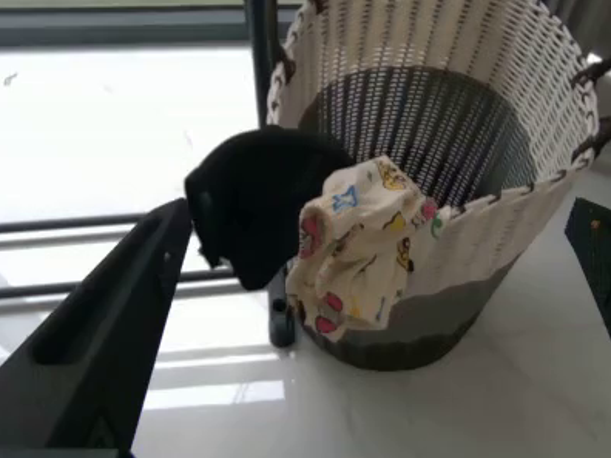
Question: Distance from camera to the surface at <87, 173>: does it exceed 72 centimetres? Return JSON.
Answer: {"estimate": true}

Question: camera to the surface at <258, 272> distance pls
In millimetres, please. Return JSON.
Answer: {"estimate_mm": 412}

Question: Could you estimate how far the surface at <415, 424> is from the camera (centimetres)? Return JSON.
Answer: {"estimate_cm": 73.4}

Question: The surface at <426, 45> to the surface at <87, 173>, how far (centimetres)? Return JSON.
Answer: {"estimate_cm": 72.1}

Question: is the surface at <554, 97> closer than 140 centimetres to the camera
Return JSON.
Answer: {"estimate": true}

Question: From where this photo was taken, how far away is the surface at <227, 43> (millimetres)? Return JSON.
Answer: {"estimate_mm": 1354}

